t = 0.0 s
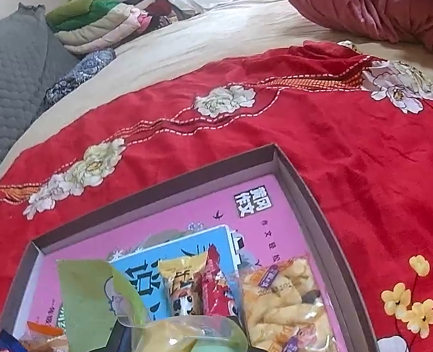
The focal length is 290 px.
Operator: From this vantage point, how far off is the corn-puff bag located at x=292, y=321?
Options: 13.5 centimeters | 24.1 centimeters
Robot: 13.5 centimeters
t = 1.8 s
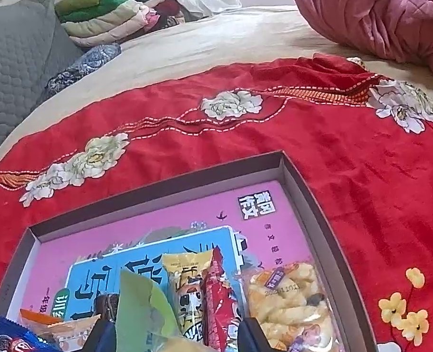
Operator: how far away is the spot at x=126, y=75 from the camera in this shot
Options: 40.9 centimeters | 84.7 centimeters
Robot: 84.7 centimeters
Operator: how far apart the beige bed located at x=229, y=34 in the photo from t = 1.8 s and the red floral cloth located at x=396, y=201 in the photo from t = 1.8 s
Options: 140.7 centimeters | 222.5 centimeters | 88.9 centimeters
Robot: 88.9 centimeters
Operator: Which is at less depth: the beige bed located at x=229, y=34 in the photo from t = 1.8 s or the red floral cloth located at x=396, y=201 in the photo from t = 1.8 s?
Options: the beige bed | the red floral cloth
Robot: the red floral cloth
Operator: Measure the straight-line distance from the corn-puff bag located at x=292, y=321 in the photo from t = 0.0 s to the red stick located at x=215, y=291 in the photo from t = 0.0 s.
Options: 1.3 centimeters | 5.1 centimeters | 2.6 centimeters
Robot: 5.1 centimeters
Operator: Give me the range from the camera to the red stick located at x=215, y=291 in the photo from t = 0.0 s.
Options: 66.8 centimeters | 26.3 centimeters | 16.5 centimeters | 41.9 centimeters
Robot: 16.5 centimeters
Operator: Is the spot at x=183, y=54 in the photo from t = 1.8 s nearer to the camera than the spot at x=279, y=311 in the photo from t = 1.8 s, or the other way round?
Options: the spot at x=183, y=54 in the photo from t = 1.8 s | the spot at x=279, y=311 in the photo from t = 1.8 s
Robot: the spot at x=279, y=311 in the photo from t = 1.8 s
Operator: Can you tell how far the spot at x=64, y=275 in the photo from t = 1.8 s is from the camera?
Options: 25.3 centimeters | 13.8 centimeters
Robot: 25.3 centimeters
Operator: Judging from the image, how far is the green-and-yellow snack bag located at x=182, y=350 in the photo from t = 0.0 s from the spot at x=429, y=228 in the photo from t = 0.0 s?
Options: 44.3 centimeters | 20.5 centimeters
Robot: 20.5 centimeters
